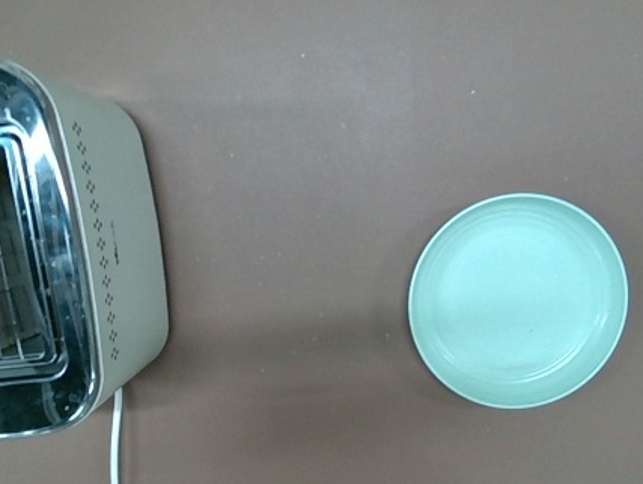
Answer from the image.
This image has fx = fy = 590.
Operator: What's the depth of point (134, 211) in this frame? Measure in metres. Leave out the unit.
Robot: 0.483
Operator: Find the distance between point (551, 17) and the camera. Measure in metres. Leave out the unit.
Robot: 0.527
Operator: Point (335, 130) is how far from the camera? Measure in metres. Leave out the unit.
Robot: 0.543
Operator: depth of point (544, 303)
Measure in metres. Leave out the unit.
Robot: 0.542
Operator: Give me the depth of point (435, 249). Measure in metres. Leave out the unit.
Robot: 0.534
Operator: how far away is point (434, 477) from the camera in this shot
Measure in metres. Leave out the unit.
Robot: 0.565
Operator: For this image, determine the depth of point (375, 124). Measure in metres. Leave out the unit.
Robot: 0.541
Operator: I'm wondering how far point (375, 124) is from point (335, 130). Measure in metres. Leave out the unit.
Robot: 0.037
